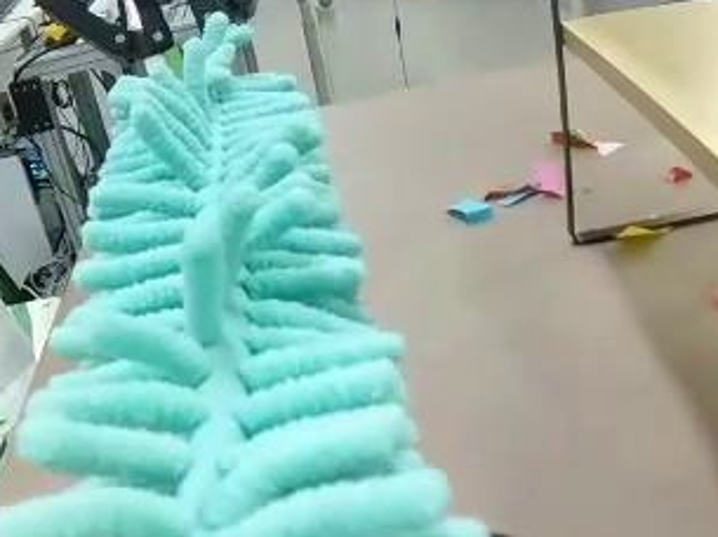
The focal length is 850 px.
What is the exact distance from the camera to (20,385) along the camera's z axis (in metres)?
0.783

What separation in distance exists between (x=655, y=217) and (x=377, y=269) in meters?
0.212

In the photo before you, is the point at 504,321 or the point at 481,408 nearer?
the point at 481,408

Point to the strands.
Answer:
[227,439]

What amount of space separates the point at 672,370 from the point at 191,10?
1.075ft

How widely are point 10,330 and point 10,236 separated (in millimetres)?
1653

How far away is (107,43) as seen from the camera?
386mm

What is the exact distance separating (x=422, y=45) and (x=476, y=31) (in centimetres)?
33.1

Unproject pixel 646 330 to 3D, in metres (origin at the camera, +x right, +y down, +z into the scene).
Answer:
(0.177, 0.039, 0.502)

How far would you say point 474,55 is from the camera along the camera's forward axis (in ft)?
12.857

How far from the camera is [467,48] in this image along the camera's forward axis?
4.030 metres

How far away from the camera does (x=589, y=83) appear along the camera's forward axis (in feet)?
2.802

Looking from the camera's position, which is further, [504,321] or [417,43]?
[417,43]

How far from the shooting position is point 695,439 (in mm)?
419

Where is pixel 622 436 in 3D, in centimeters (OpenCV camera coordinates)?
(14.1, 8.8, 43.1)

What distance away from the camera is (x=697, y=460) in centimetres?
40.5

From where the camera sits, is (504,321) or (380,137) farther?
(380,137)

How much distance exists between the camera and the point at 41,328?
0.870m
